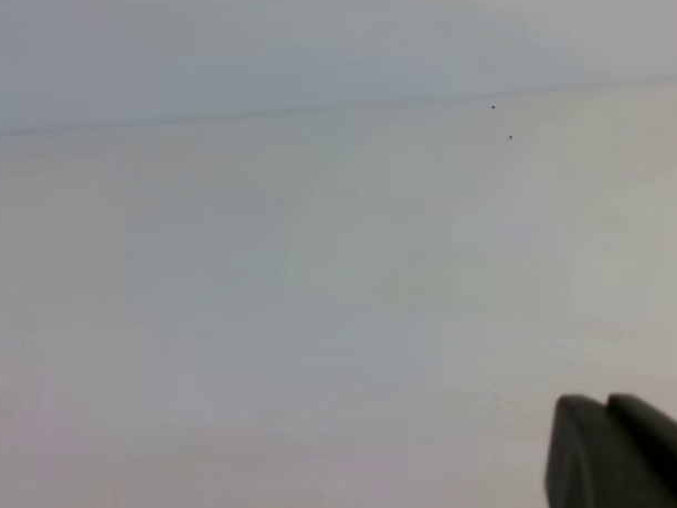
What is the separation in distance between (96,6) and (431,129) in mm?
286

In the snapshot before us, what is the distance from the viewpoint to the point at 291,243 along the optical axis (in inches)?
17.29

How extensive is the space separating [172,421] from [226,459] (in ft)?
0.115

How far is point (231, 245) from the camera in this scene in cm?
43.4

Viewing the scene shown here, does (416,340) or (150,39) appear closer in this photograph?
(416,340)

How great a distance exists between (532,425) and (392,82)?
1.234ft

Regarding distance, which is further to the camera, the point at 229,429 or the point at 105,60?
the point at 105,60

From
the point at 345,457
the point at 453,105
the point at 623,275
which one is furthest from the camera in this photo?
the point at 453,105

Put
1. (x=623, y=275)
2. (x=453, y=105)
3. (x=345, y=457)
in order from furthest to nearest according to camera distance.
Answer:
(x=453, y=105) > (x=623, y=275) > (x=345, y=457)

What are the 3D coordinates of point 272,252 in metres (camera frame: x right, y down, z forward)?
(-0.043, -0.001, 0.430)

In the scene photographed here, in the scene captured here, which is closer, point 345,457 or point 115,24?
point 345,457

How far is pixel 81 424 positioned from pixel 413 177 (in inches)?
12.02

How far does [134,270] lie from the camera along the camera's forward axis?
0.408 m

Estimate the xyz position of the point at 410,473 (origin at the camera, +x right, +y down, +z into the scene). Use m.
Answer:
(0.032, 0.098, 0.301)

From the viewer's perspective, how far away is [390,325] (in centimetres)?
38.0

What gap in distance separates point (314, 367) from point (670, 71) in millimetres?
478

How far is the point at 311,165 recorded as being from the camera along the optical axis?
0.526m

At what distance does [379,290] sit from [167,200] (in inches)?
6.79

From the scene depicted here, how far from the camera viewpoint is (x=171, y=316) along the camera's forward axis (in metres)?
0.376

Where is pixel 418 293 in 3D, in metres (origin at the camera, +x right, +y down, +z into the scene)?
(0.048, 0.024, 0.405)

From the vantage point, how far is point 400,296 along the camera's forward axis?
40.1 centimetres

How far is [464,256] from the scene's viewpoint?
1.429 ft

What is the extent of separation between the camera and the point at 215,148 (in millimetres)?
541
